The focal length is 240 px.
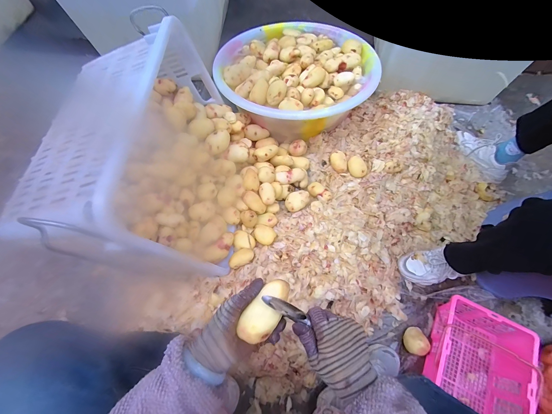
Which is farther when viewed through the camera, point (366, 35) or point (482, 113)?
point (366, 35)

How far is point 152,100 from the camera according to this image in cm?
80.1

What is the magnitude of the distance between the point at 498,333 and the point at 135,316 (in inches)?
38.97

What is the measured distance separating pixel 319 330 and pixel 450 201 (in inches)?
31.11

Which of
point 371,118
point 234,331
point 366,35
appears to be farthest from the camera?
point 366,35

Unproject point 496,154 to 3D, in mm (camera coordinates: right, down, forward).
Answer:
(802, -191, 855)

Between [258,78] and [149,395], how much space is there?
91.4 centimetres

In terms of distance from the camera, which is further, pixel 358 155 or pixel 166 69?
pixel 358 155

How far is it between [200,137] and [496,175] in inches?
42.30

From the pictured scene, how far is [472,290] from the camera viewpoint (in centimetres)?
70.9

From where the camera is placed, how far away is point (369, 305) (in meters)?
0.69

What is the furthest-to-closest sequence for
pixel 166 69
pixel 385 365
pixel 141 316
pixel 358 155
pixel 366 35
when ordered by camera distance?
pixel 366 35 → pixel 358 155 → pixel 166 69 → pixel 141 316 → pixel 385 365

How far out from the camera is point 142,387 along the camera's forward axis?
29.3 cm

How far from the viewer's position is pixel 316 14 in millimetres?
1494

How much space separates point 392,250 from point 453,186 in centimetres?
34.8

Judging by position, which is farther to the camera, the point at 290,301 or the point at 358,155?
the point at 358,155

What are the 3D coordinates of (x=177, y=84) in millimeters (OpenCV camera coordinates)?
(-348, -433, 830)

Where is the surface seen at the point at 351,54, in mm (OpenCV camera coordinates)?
(315, -634, 978)

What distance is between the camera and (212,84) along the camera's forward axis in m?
0.88

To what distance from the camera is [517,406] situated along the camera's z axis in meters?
0.53

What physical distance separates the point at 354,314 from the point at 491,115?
1176mm

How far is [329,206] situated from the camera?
82.3cm

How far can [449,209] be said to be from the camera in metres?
0.83
